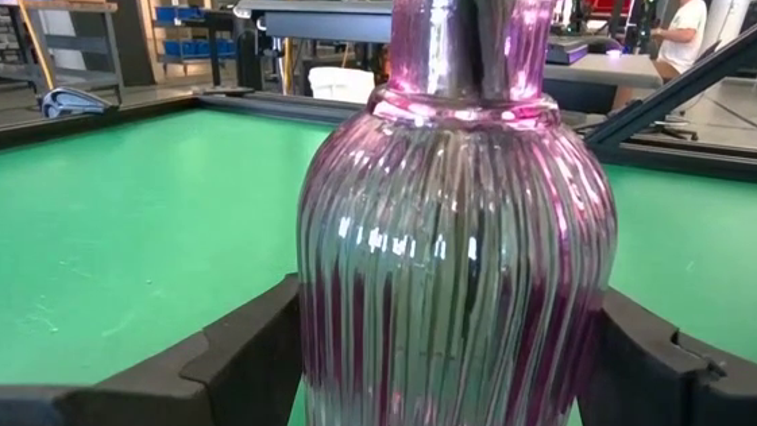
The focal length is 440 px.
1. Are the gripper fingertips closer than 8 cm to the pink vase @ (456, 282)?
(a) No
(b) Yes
(b)
